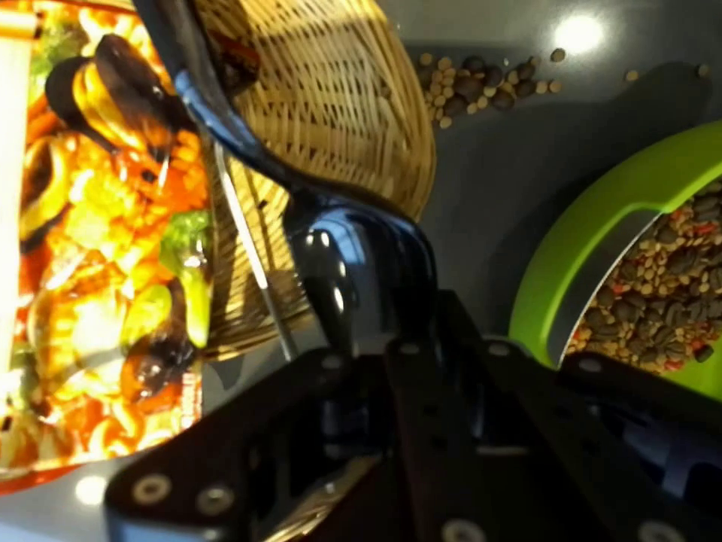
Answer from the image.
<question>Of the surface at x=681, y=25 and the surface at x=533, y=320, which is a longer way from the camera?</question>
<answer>The surface at x=681, y=25, I'd say.</answer>
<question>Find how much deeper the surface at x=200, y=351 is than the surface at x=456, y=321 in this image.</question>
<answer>Just about 38 millimetres.</answer>
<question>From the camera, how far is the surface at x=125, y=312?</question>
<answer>Roughly 178 millimetres.</answer>
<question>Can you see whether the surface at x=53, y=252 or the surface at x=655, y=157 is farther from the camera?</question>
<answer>The surface at x=655, y=157, it's more distant.</answer>
